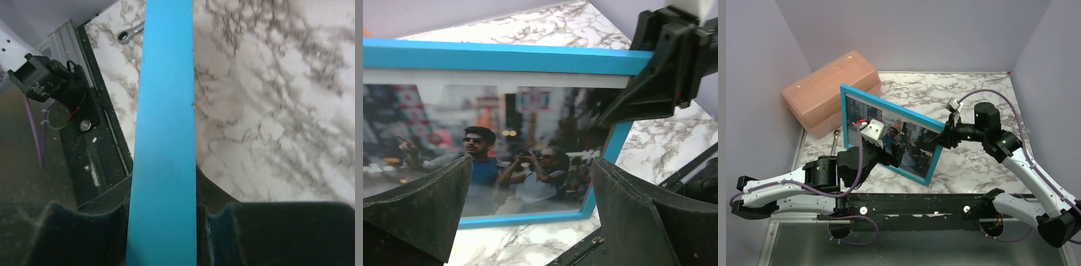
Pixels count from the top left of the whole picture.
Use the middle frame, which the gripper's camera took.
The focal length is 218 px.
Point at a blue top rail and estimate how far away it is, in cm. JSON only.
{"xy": [501, 56], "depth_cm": 19.6}
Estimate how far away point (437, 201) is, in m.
0.100
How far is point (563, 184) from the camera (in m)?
0.354
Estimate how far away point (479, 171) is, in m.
0.307
